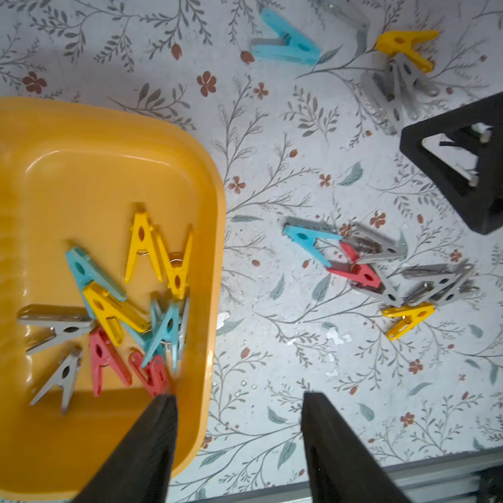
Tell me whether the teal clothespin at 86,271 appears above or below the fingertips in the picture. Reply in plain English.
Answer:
The teal clothespin at 86,271 appears above the fingertips in the picture.
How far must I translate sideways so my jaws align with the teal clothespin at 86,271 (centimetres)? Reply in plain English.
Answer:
Measured sideways from the fingers, the position of the teal clothespin at 86,271 is 13 centimeters to the left.
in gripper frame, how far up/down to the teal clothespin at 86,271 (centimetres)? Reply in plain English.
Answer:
For the arm to point straight at the teal clothespin at 86,271, its up/down shift in the gripper's frame is 3 centimeters down.
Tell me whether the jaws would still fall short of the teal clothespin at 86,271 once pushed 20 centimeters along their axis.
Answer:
no
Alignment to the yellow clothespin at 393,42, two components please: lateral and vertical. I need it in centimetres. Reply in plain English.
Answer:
In the plane normal to the approach direction, the tool must move to align with the yellow clothespin at 393,42 by 13 centimeters to the right and 13 centimeters up.
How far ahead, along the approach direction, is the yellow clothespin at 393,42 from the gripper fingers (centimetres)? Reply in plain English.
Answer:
The remaining forward travel before the fingers are even with the yellow clothespin at 393,42 is 24 centimeters.
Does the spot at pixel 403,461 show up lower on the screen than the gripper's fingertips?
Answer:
Yes.
